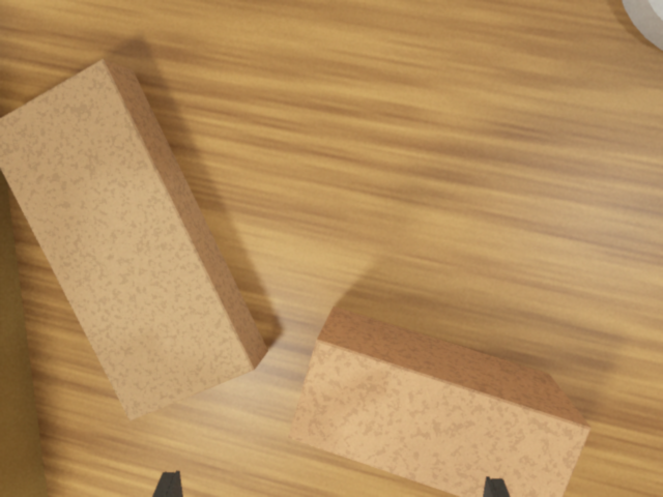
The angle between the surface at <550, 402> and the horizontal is 90°.
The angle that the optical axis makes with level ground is 79°.
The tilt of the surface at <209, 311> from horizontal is 0°.
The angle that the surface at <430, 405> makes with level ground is 0°.
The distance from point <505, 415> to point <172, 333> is 6 inches.
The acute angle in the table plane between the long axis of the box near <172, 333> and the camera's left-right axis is 65°.
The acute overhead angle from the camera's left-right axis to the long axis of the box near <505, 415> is 16°.
